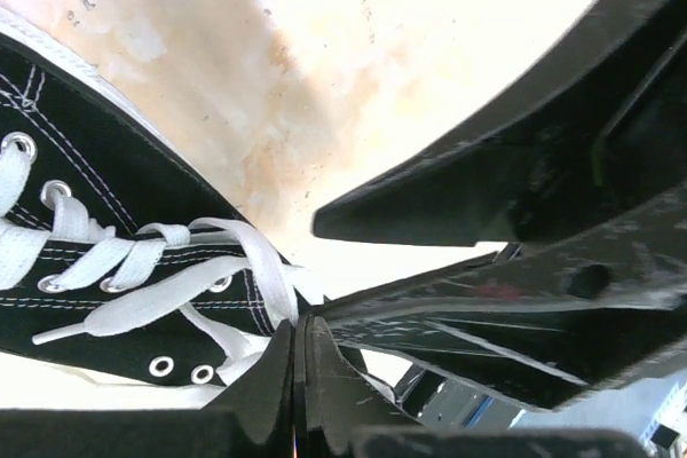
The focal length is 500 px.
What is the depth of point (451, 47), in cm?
25.4
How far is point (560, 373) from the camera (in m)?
0.14
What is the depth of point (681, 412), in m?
0.75
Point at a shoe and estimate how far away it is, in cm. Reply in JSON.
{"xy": [21, 228], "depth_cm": 12.8}
